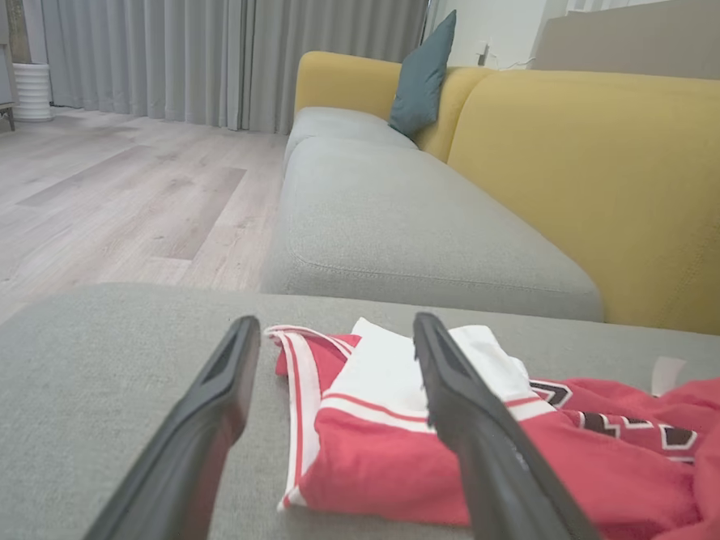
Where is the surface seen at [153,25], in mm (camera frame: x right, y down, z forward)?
(-1618, -1925, 3053)

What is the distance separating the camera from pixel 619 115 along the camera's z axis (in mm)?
774

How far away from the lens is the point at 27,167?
5.670 feet

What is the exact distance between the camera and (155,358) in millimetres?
295

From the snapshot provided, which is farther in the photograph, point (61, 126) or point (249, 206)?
point (61, 126)

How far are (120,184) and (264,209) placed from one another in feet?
2.170

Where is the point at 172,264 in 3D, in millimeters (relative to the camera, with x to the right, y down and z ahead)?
(-567, -18, 1161)

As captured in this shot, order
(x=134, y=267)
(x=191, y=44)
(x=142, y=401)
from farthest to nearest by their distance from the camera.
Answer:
1. (x=191, y=44)
2. (x=134, y=267)
3. (x=142, y=401)

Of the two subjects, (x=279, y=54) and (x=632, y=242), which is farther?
(x=279, y=54)

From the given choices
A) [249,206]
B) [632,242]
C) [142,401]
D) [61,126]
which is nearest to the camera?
[142,401]

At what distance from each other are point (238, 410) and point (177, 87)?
3835mm

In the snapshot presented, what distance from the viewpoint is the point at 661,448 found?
257mm

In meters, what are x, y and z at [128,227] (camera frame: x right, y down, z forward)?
(-0.805, -0.148, 1.330)

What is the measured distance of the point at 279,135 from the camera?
3409 millimetres

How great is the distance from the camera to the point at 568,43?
4.819 feet

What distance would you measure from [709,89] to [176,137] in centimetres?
290.5

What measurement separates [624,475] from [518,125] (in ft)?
3.472

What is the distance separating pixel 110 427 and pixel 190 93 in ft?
11.995

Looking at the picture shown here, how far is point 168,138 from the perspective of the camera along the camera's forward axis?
269.5cm

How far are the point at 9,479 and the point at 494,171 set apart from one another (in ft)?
4.031

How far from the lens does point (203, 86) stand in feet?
10.723

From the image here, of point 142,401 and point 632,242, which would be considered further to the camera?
point 632,242

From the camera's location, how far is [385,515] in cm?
20.1
